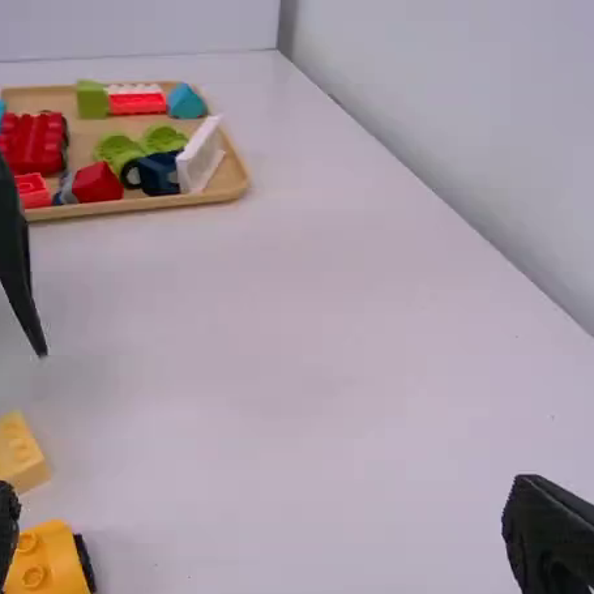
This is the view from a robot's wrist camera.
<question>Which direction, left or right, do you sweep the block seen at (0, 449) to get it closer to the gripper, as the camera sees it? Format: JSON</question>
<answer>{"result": "right"}</answer>
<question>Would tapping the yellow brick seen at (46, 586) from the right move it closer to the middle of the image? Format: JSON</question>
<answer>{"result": "no"}</answer>
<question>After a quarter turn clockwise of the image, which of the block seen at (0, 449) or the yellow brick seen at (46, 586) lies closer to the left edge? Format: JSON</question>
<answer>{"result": "the yellow brick"}</answer>
